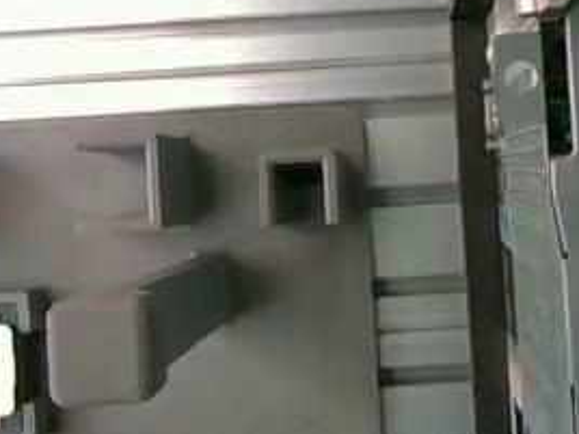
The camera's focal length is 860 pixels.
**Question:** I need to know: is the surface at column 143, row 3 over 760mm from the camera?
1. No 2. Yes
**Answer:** 1

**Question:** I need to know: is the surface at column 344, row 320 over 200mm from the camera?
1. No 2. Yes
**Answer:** 2

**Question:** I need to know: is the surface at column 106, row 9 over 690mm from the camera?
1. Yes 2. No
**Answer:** 2

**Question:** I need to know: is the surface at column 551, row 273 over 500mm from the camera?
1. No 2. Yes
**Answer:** 1

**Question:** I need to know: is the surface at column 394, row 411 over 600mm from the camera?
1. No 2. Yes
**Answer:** 1

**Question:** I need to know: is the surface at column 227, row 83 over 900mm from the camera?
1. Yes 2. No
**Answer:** 2

